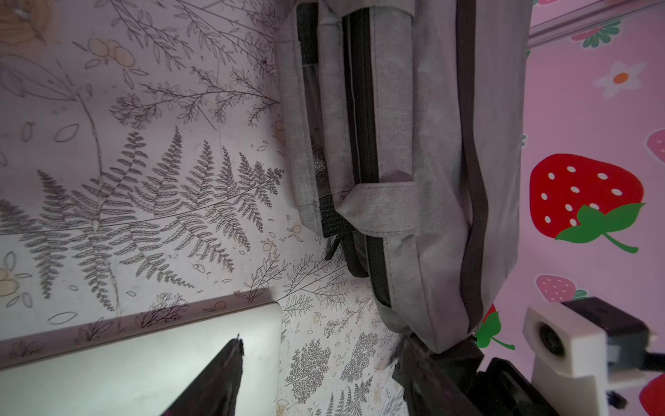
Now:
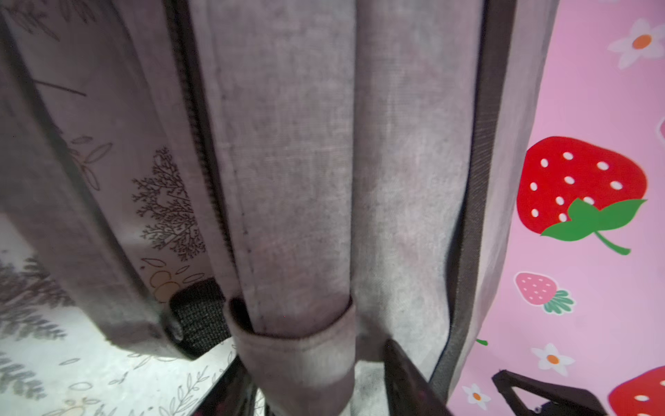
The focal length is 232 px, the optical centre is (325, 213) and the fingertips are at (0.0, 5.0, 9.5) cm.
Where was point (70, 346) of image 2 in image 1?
[272, 212]
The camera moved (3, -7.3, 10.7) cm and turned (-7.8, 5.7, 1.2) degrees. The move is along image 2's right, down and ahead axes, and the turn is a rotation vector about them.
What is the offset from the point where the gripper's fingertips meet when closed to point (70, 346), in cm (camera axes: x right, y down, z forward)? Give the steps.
Match in image 1: (272, 212)
Lens distortion: small
Corrected for the turn = (272, 212) rotated by (7.8, -5.7, -1.2) degrees = (246, 181)
Shift in x = 246 - 70 = 176 px
Pixels from centre = 246 - 325 = -79 px
Depth = (focal length * move right - pixels from centre * move ahead) / shift = (232 * 3 - (-79) * 10.7) / 176 = (696 - (-845.3)) / 176 = 1541.3 / 176 = 8.8 cm
Right of the camera ~ -9.8 cm
Down from the camera ~ 4.7 cm
From the fingertips = (right, down, depth) - fingertips = (-9.8, 4.7, 8.8) - (0.0, 5.0, 9.5) = (-9.8, -0.3, -0.7) cm
Between the fingers? no
